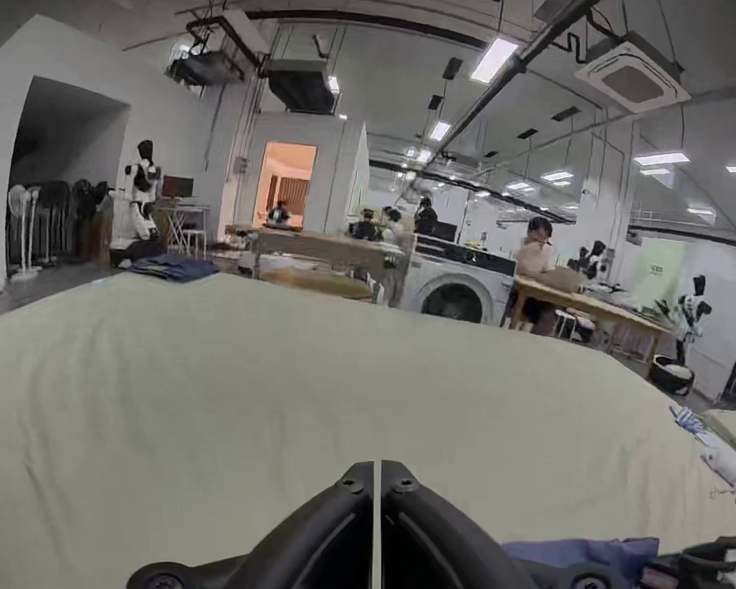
> Assess if point (362, 223) is at a larger distance from the camera than point (349, 135).
A. No
B. Yes
A
> Tell me the distance between point (576, 307) and point (242, 434).
A. 3.2 feet
B. 1.6 feet
C. 6.3 feet
C
> Measure point (210, 460) to point (362, 223), straight line.
A. 19.7 feet
B. 9.2 feet
C. 91.3 feet
D. 42.4 feet
B
